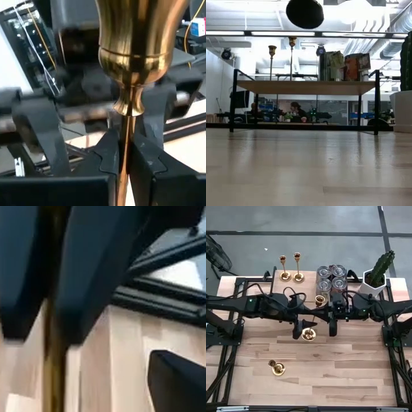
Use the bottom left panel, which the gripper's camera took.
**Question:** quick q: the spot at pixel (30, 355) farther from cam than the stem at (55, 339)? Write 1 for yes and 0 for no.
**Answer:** 1

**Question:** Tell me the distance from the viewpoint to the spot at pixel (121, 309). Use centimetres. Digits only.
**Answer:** 66.3

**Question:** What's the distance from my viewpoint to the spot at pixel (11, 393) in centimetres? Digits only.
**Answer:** 47.9

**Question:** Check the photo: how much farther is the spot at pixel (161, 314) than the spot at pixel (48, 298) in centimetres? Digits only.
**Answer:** 61.0

